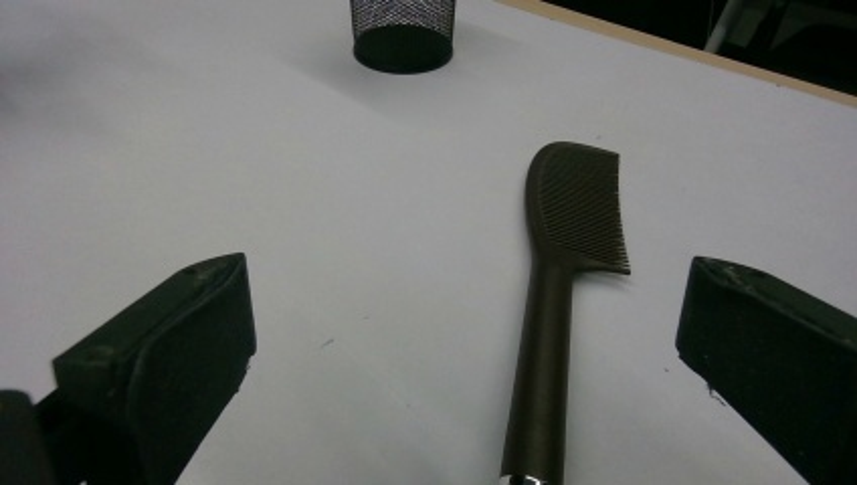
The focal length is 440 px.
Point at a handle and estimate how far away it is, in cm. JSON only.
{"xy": [534, 451], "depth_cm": 14.0}
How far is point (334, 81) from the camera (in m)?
0.331
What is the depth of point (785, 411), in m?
0.069
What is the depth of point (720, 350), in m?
0.080
